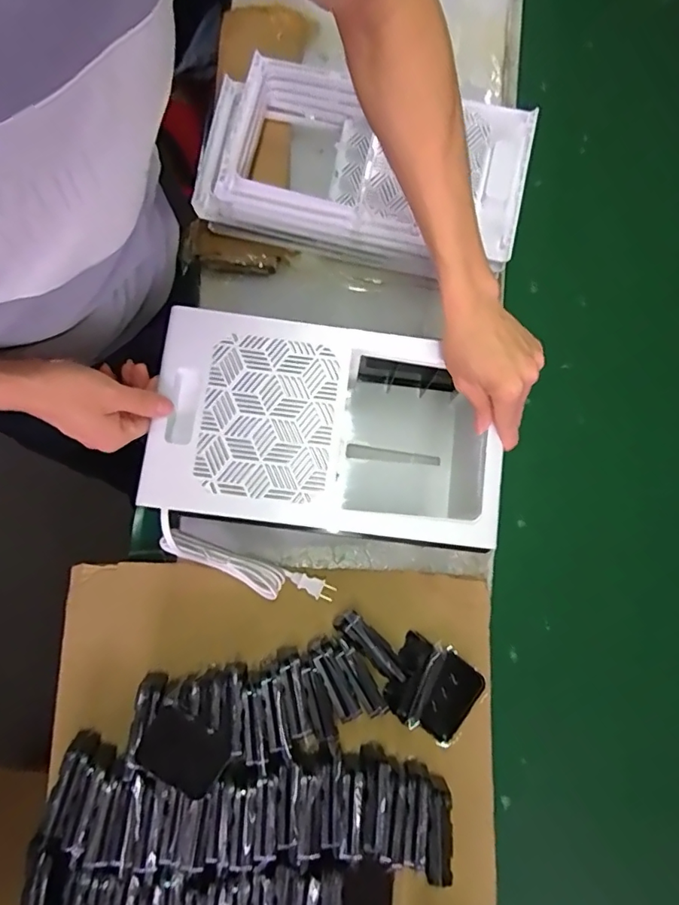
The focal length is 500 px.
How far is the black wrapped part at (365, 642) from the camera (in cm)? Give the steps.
Opposite edges: (338, 616), (404, 681)
Real size ~ 10.2 cm
Size in the image = sqrt((404 - 338)**2 + (681 - 616)**2) = 93 px
Depth = focal length * real size / size in the image = 500 * 10.2 / 93 = 54.8 cm
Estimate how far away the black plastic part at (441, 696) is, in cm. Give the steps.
Opposite edges: (398, 652), (480, 697)
Real size ~ 10.3 cm
Size in the image = sqrt((480 - 398)**2 + (697 - 652)**2) = 94 px
Depth = focal length * real size / size in the image = 500 * 10.3 / 94 = 54.8 cm
